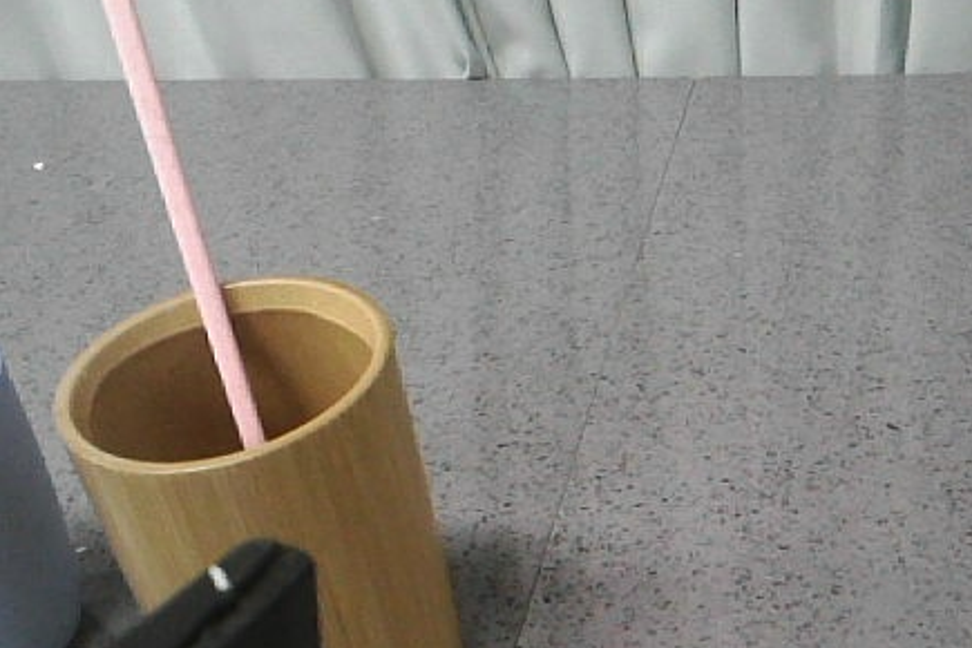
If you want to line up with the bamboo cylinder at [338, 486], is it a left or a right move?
Pretty sure it's left.

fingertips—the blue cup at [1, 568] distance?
My estimate: 29.3 centimetres.

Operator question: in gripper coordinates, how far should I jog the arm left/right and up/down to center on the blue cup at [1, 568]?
In the tool frame, pointing the fingers straight at the blue cup at [1, 568] calls for a shift of 19.3 centimetres left and 11.8 centimetres down.

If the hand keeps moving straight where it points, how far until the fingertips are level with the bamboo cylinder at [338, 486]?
13.5 centimetres forward.

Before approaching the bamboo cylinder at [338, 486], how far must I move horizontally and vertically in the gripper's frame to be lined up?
It's 7.5 centimetres left and 6.2 centimetres down in the gripper's frame.

